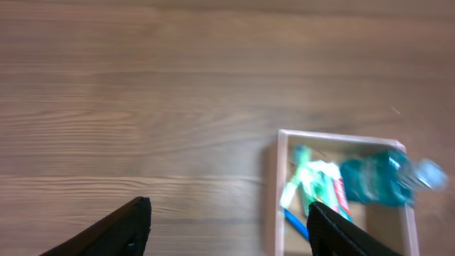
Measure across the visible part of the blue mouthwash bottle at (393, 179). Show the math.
Physical size ≈ 7.4 cm
Opposite edges: (391, 150), (396, 206)
Size in the image = √((396 − 391)² + (206 − 150)²) = 56 px
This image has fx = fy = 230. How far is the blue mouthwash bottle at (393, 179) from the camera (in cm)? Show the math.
Depth = focal length × physical size ÷ size in the image = 230 × 7.4 ÷ 56 = 30.4 cm
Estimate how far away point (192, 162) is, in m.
0.42
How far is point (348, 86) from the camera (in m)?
0.49
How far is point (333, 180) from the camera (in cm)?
40.0
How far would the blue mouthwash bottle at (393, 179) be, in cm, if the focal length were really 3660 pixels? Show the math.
Depth = focal length × physical size ÷ size in the image = 3660 × 7.4 ÷ 56 = 483.6 cm
